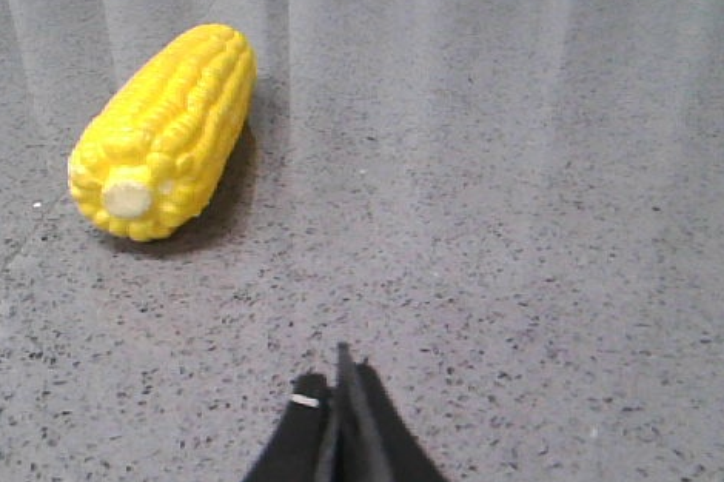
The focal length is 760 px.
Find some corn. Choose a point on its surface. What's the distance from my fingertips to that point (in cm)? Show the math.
Where the fingertips would meet: at (345, 428), depth ≈ 11.7 cm
Corn: at (164, 131), depth ≈ 25.4 cm
Forward = object depth - fingertip depth = 25.4 - 11.7 = 13.7 cm
Right of the fingertips ≈ -5.7 cm
Down from the fingertips ≈ -6.2 cm
Total distance = √(forward² + right² + down²) = √(13.7² + (-5.7)² + (-6.2)²) = 16.1 cm
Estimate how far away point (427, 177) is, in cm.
32.1
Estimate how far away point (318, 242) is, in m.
0.276
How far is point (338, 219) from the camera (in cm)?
29.0
